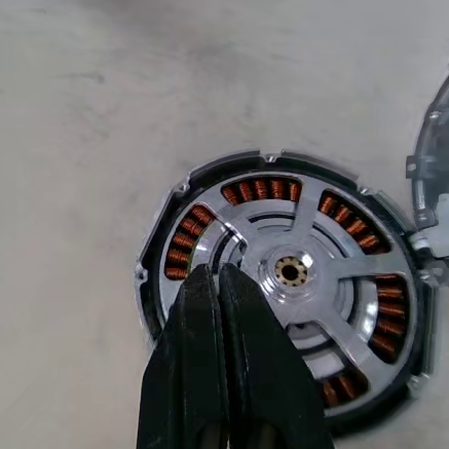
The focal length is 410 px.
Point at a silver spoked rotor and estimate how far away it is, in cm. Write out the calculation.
Pixel: (300, 279)
Opposite edges: (179, 211), (411, 346)
Size in pixels = √((411 − 179)² + (346 − 211)²) = 268 px
Physical size ≈ 7.3 cm
Distance from the camera = focal length × physical size / size in pixels = 410 × 7.3 / 268 = 11.2 cm
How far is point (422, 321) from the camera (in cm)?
11.0
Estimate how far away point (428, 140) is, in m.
0.114
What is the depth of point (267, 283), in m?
0.115
